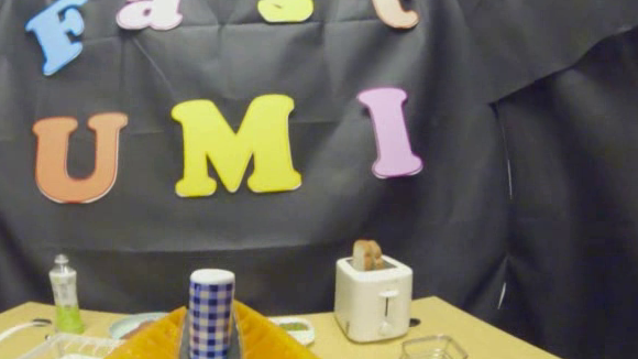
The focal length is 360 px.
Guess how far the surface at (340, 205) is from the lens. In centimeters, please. 98.4 centimeters
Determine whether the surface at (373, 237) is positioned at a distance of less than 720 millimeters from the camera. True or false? False
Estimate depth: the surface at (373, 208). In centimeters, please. 100.8 centimeters
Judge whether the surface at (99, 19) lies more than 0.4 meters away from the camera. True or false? True
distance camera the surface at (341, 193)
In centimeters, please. 99.1 centimeters
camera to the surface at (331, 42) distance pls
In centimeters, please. 105.3 centimeters
